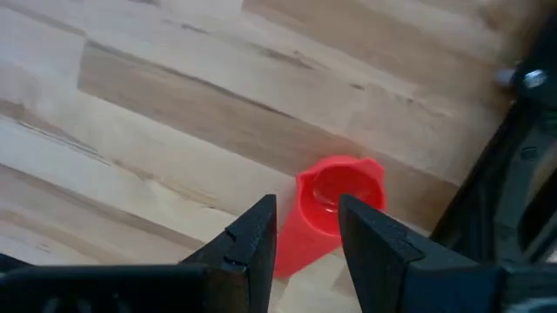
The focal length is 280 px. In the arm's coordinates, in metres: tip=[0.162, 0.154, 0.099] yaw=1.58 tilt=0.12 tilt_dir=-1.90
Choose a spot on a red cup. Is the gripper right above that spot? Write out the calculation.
Red cup: at (343, 174)
Where the gripper would land: (314, 135)
Gap right in the image: about 0.020 m
Gap up in the image: about -0.018 m
Image right, in the arm's axes = (cos(yaw), sin(yaw)) = (cos(1.58), sin(1.58)) = (-0.009, 1.000)
Image up, in the arm's axes = (-sin(yaw), cos(yaw)) = (-1.000, -0.009)
Move = gap right * image right + gap up * image up = 0.020 * (-0.009, 1.000) + (-0.018) * (-1.000, -0.009) = (0.018, 0.020) m
Target = tip + move = (0.162, 0.154) + (0.018, 0.020) = (0.180, 0.174) m
Distance to move = sqrt(0.018^2 + 0.020^2) = 0.027 m
Lined up (within 0.02 m)? 0.027 >= 0.02, so no
